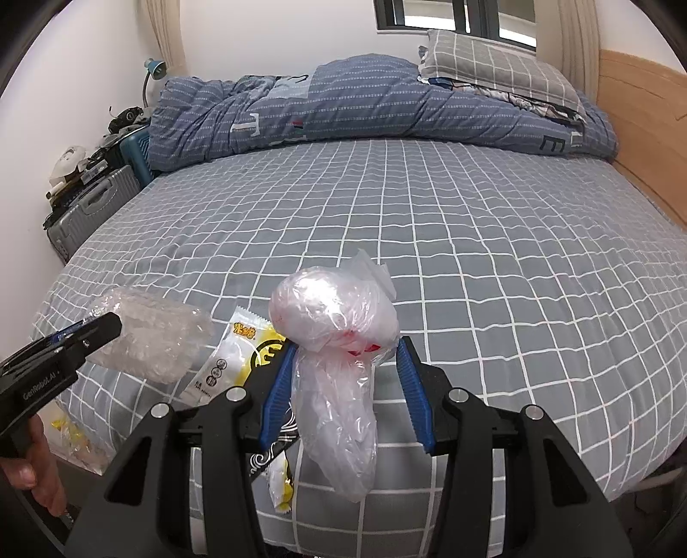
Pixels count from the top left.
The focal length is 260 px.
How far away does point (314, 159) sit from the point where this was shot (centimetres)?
69.0 centimetres.
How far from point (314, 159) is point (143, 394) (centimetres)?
68.5 centimetres.
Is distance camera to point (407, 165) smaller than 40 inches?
Yes.
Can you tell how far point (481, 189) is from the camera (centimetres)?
47.7 centimetres.
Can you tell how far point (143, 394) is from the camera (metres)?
0.201 metres.
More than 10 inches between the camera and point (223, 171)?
Yes.
